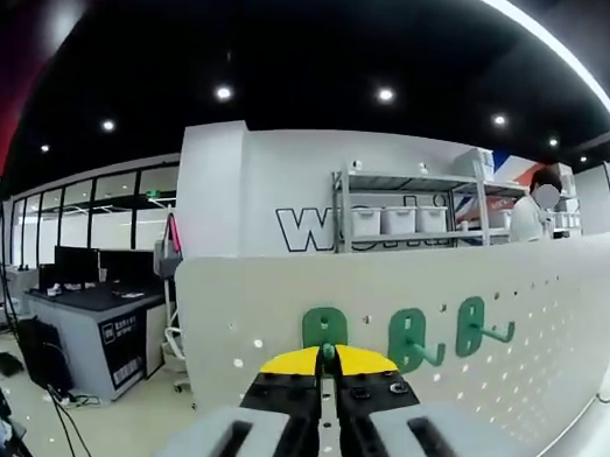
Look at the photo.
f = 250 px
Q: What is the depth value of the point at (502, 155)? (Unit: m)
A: 2.881 m
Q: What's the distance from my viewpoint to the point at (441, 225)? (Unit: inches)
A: 80.3 in
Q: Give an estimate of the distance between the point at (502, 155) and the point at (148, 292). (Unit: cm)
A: 507.2 cm
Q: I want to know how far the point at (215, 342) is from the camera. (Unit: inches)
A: 5.1 in
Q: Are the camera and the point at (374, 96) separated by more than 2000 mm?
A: yes
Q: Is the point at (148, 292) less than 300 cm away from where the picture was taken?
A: yes
